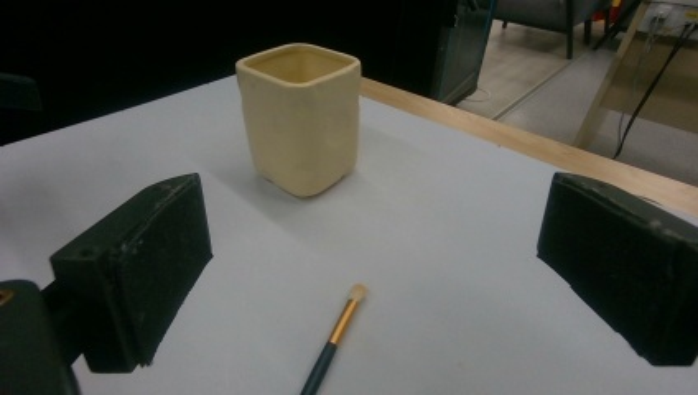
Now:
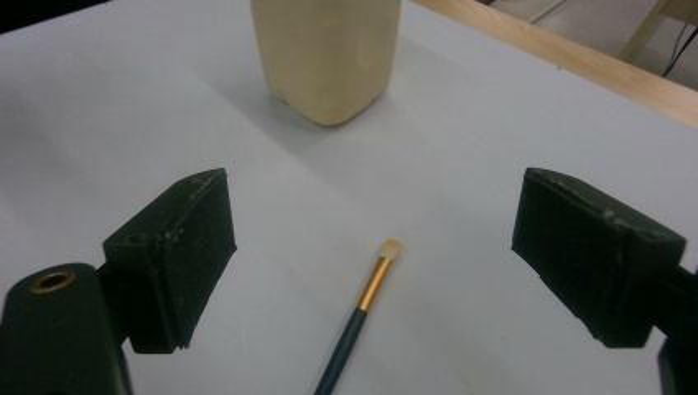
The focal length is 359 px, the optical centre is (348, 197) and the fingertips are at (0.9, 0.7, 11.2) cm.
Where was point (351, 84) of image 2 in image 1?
[322, 161]
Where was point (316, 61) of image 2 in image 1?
[293, 143]
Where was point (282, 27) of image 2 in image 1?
[265, 119]
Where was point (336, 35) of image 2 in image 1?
[307, 123]
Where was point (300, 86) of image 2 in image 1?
[281, 164]
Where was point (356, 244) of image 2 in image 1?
[327, 290]
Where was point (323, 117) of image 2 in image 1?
[300, 189]
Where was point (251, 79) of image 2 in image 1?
[241, 163]
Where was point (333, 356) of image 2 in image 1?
[307, 384]
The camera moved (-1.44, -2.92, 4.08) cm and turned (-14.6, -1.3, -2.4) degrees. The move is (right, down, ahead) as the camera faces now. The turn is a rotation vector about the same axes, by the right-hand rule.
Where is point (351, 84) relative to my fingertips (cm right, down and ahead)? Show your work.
In image 1: (322, 161)
Lens distortion: small
With the camera's turn undone = (322, 161) rotated by (14.6, 1.3, 2.4) degrees = (332, 63)
Shift in y = 63 − 84 = -21 px
Pixels from centre = 63 − 197 = -134 px
Depth = (focal length × move down − pixels from centre × move ahead) / shift = (359 × (-2.92) − (-134) × 4.08) / (-21) = (-1048.28 − (-546.72)) / (-21) = -501.56 / (-21) = 23.9 cm
Right of the camera = (x − centre x) × depth / focal length = (351 − 348) × 23.9 / 359 = 0.2 cm
Down from the camera = (y − centre y) × depth / focal length = (84 − 197) × 23.9 / 359 = -7.5 cm
Offset = (right, down, depth) − fingertips = (0.2, -7.5, 23.9) − (0.9, 0.7, 11.2) = (-0.7, -8.2, 12.7) cm
Between the fingers? no
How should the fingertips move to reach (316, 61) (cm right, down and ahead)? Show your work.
In image 1: (293, 143)
Lens distortion: small
With the camera's turn undone = (293, 143) rotated by (14.6, 1.3, 2.4) degrees = (302, 42)
Shift in y = 42 − 61 = -19 px
Pixels from centre = 42 − 197 = -155 px
Depth = (focal length × move down − pixels from centre × move ahead) / shift = (359 × (-2.92) − (-155) × 4.08) / (-19) = (-1048.28 − (-632.4)) / (-19) = -415.88 / (-19) = 21.9 cm
Right of the camera = (x − centre x) × depth / focal length = (316 − 348) × 21.9 / 359 = -2.0 cm
Down from the camera = (y − centre y) × depth / focal length = (61 − 197) × 21.9 / 359 = -8.3 cm
Offset = (right, down, depth) − fingertips = (-2.0, -8.3, 21.9) − (0.9, 0.7, 11.2) = (-2.9, -9.0, 10.7) cm
Between the fingers? no
